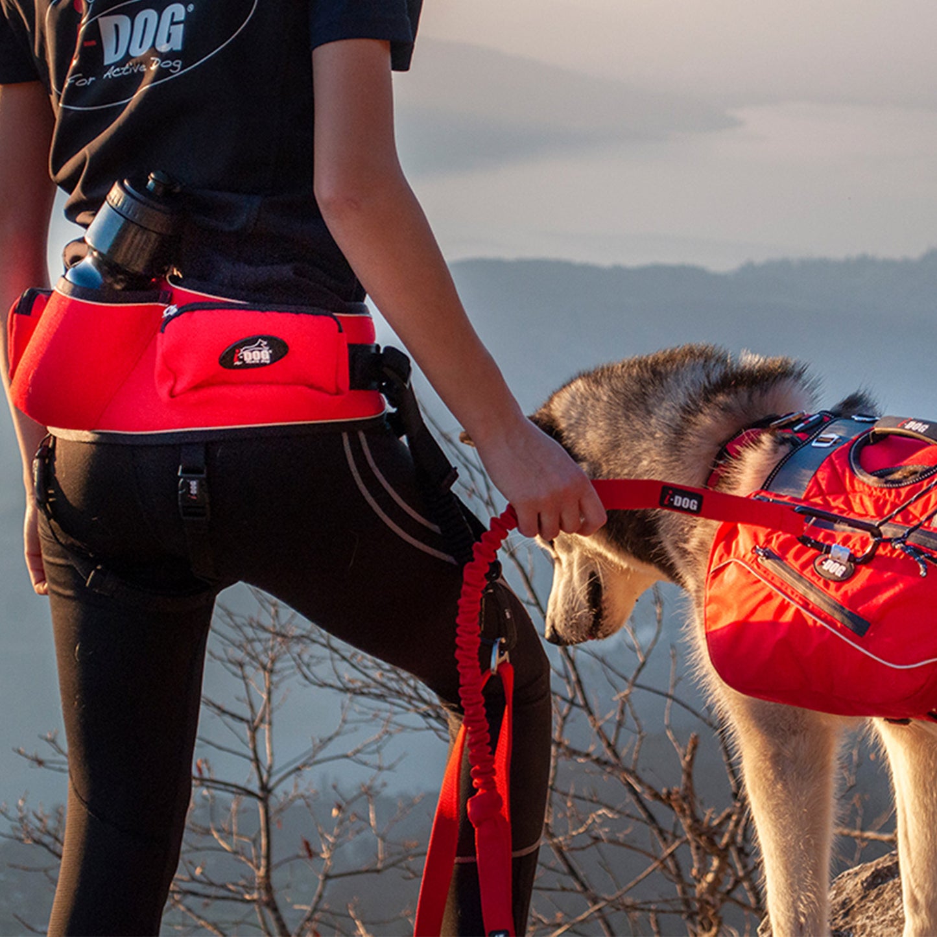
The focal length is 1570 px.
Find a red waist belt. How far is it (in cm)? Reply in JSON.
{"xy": [185, 362], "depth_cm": 145.2}
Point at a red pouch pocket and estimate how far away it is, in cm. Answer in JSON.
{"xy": [249, 347], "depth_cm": 145.4}
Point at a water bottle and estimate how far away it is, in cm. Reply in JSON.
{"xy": [131, 239], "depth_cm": 146.7}
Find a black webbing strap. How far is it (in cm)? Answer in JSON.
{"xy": [427, 458], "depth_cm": 156.5}
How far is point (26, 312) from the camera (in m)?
1.609
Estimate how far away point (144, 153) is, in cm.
150.2
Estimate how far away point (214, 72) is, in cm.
146.0
